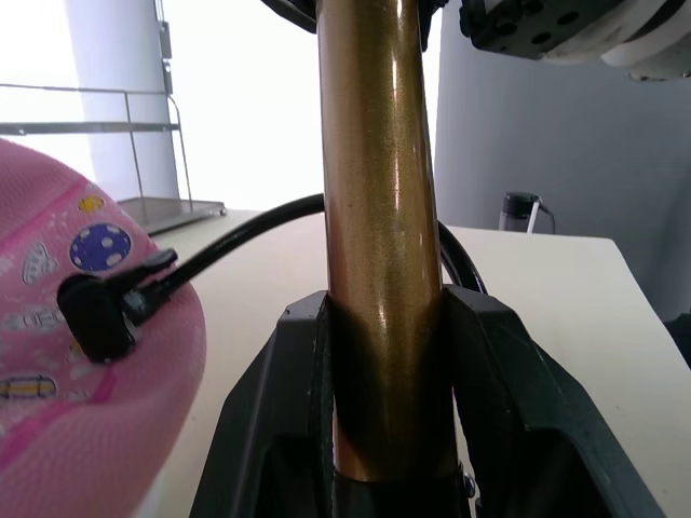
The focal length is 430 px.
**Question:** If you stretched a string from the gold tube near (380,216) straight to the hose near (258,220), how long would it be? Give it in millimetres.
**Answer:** 83

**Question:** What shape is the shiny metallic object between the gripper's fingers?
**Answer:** A long cylinder

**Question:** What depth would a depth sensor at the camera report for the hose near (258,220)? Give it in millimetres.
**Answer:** 161

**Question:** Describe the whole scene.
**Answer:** A shiny gold-brown tube stands upright between two black gripper fingers, with a black hose curving behind it. Pink patterned fabric is on the left, in front of a pale tabletop. A wire rack and a dark cup-like container are in the background.

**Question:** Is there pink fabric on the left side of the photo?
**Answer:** Yes, there is pink patterned fabric on the left.

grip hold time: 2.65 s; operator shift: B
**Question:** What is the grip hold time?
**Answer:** 2.65 s

